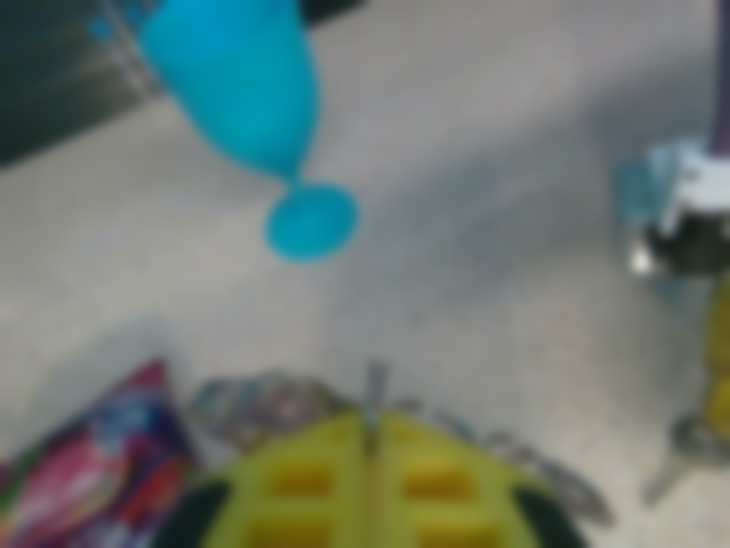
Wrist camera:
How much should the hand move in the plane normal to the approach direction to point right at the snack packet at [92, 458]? left 15.9 centimetres / down 13.6 centimetres
